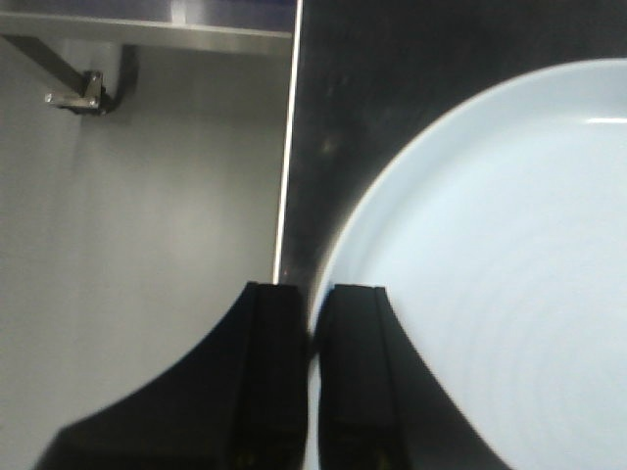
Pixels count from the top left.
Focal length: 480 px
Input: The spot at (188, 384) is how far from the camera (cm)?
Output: Depth: 7.7cm.
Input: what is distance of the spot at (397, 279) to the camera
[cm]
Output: I'd estimate 14.9cm.
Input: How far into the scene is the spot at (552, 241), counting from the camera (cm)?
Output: 15.2cm from the camera.
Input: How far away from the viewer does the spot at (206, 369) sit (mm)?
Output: It's 82mm away.
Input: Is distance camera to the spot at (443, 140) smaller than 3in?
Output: Nope
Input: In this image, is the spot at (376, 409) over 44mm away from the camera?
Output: Yep
